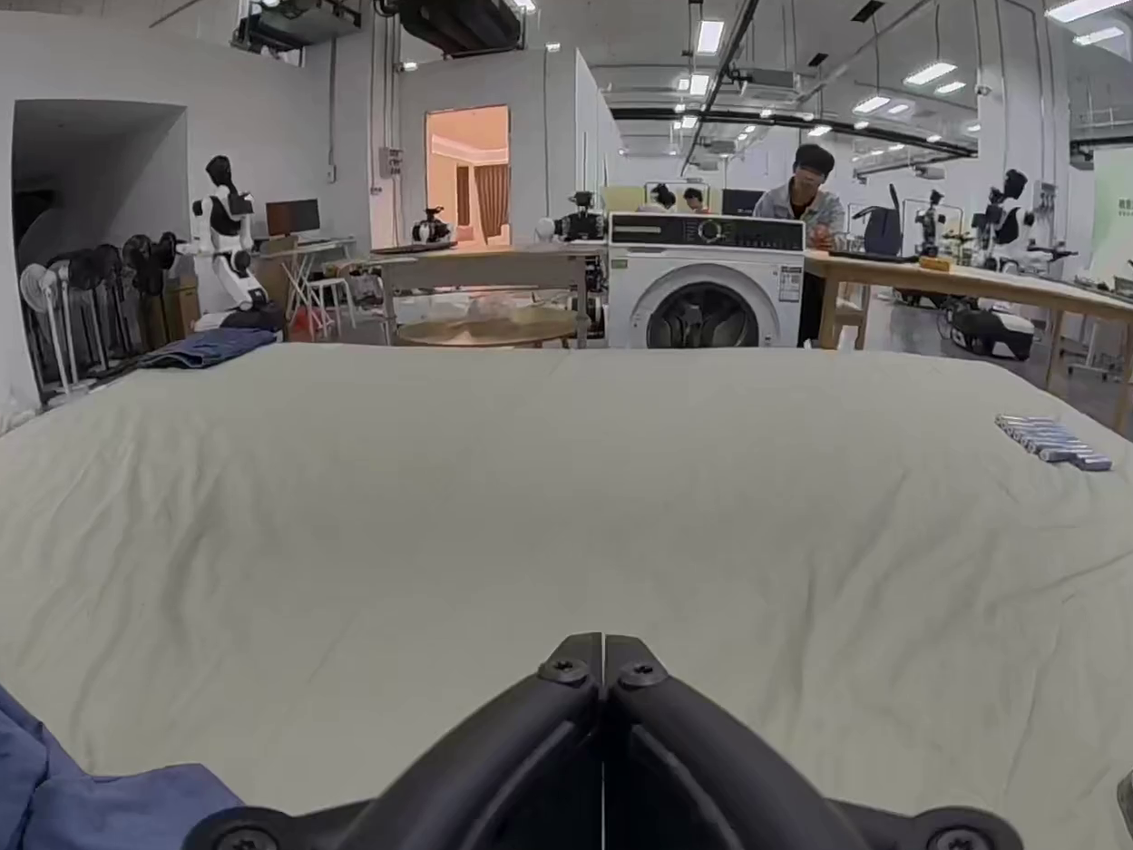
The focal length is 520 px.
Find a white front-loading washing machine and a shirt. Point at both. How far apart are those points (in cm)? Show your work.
White front-loading washing machine: pixel (688, 279), depth ≈ 146.8 cm
Shirt: pixel (774, 207), depth ≈ 241.1 cm
Offset across the image ≈ 91.0 cm
Depth offset = 241.1 - 146.8 = 94.3 cm
Distance = √(offset across the image² + depth offset²) = √(91.0² + 94.3²) = 131.0 cm
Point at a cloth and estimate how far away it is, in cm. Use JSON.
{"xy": [211, 347], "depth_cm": 91.2}
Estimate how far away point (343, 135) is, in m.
5.108
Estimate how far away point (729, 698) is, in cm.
27.0
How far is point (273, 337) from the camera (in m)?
1.111
